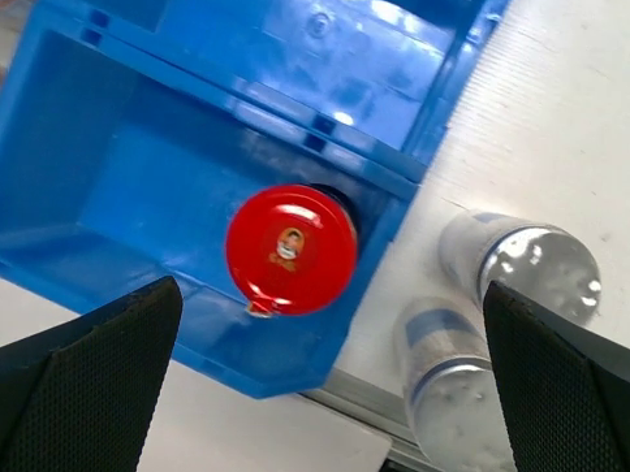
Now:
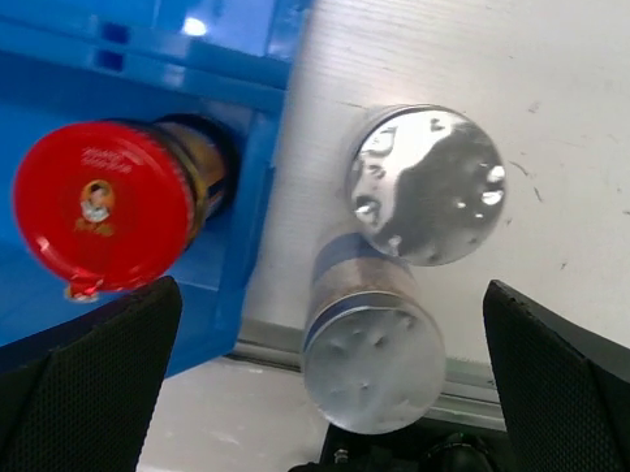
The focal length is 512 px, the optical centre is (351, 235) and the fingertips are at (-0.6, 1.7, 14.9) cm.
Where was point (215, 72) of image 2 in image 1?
[383, 165]
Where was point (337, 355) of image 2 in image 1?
[447, 401]
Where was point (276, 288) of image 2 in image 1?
[357, 343]
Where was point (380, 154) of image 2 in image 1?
[512, 253]
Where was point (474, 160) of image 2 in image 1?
[579, 273]
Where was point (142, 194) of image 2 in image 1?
[326, 246]
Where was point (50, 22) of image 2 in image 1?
[280, 109]
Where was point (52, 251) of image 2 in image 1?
[245, 273]
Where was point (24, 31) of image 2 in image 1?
[259, 111]
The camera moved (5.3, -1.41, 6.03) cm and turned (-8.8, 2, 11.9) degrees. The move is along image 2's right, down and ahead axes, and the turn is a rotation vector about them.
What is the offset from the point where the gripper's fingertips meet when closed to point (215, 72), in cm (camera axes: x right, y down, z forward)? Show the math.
Same point in image 1: (383, 165)
Lens distortion: small
Without the rotation = (383, 165) rotated by (8.8, -2, -11.9) degrees = (342, 80)
Shift in x = 342 - 215 = 127 px
Pixels from centre = 342 - 351 = -9 px
Depth = (focal length × move right - pixels from centre × move ahead) / shift = (512 × 5.3 - (-9) × 6.03) / 127 = (2713.6 - (-54.27)) / 127 = 2767.87 / 127 = 21.8 cm
Right of the camera = (x - centre x) × depth / focal length = (215 - 351) × 21.8 / 512 = -5.8 cm
Down from the camera = (y - centre y) × depth / focal length = (72 - 235) × 21.8 / 512 = -6.9 cm
Offset = (right, down, depth) - fingertips = (-5.8, -6.9, 21.8) - (-0.6, 1.7, 14.9) = (-5.2, -8.6, 6.9) cm
Between the fingers? no
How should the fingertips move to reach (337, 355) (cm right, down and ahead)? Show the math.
Same point in image 1: (447, 401)
Lens distortion: small
Without the rotation = (447, 401) rotated by (8.8, -2, -11.9) degrees = (449, 297)
Shift in x = 449 - 337 = 112 px
Pixels from centre = 449 - 351 = 98 px
Depth = (focal length × move right - pixels from centre × move ahead) / shift = (512 × 5.3 - 98 × 6.03) / 112 = (2713.6 - 590.94) / 112 = 2122.66 / 112 = 19.0 cm
Right of the camera = (x - centre x) × depth / focal length = (337 - 351) × 19.0 / 512 = -0.5 cm
Down from the camera = (y - centre y) × depth / focal length = (355 - 235) × 19.0 / 512 = 4.5 cm
Offset = (right, down, depth) - fingertips = (-0.5, 4.5, 19.0) - (-0.6, 1.7, 14.9) = (0.1, 2.8, 4.1) cm
Between the fingers? no
